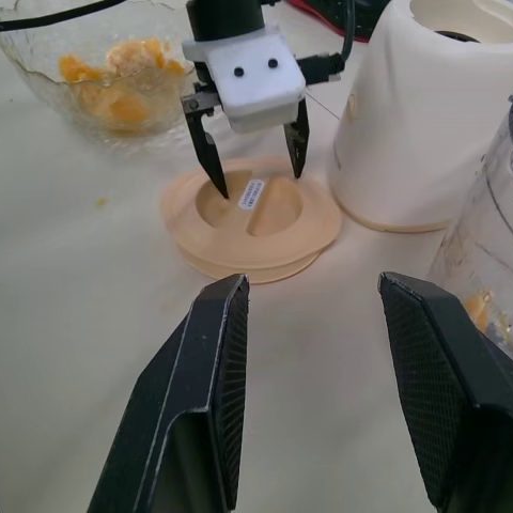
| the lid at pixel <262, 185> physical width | 12.7cm |
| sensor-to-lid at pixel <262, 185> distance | 32.7cm |
